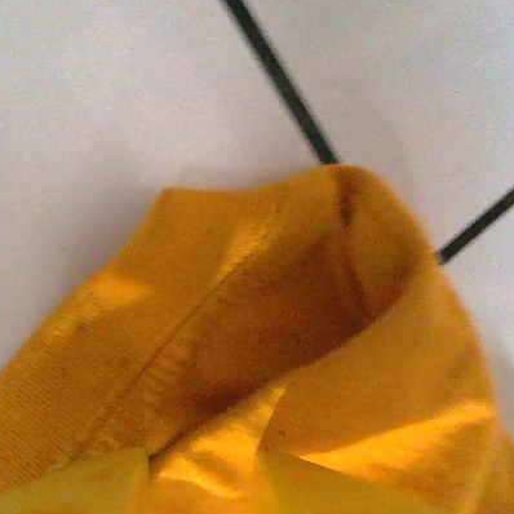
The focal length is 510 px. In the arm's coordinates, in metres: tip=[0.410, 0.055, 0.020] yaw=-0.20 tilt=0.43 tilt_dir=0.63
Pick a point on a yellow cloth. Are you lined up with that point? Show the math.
Yellow cloth: pixel (287, 317)
Spot straight below the gripper: (201, 474)
Offset right in the image ~ 0.018 m
Offset up in the image ~ 0.028 m
Image right, in the arm's axes = (cos(yaw), sin(yaw)) = (cos(-0.20), sin(-0.20)) = (0.980, -0.199)
Image up, in the arm's axes = (-sin(yaw), cos(yaw)) = (0.199, 0.980)
Move = offset right * image right + offset up * image up = 0.018 * (0.980, -0.199) + 0.028 * (0.199, 0.980) = (0.023, 0.024) m
Goal = tip + move = (0.410, 0.055) + (0.023, 0.024) = (0.433, 0.079) m
Distance to move = sqrt(0.023**2 + 0.024**2) = 0.033 m
Lined up (within 0.02 m)? 0.033 >= 0.02, so no
